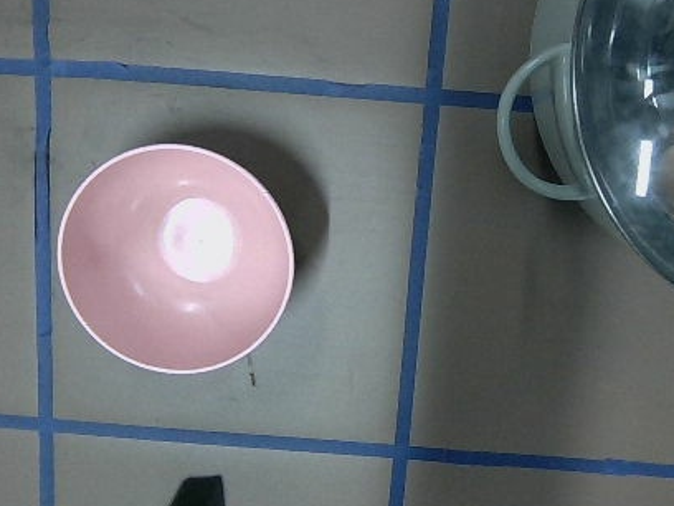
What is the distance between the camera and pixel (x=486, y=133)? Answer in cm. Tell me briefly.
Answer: In camera coordinates, pixel (x=486, y=133) has a depth of 46.3 cm.
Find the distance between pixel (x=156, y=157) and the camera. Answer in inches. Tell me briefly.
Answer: The estimated depth of pixel (x=156, y=157) from the camera is 17.4 in.
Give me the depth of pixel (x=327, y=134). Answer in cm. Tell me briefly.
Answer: From the viewpoint of this photo, pixel (x=327, y=134) is 47.1 cm away.
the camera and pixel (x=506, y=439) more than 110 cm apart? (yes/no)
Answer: no
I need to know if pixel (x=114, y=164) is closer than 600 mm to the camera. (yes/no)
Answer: yes
